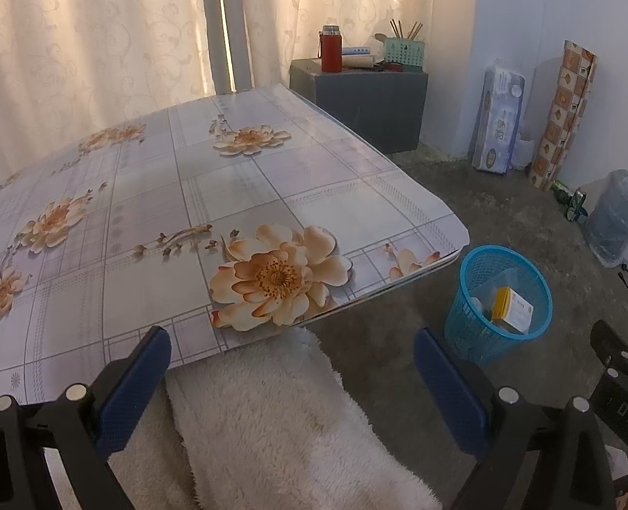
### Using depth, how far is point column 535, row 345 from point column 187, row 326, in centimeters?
approx. 89.9 cm

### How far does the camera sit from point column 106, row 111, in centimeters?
approx. 85.0 cm

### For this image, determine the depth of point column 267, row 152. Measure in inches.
approx. 15.1 in

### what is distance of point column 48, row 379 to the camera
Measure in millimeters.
approx. 156 mm

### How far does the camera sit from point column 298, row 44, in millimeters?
approx. 1060 mm

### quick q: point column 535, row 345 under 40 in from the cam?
yep

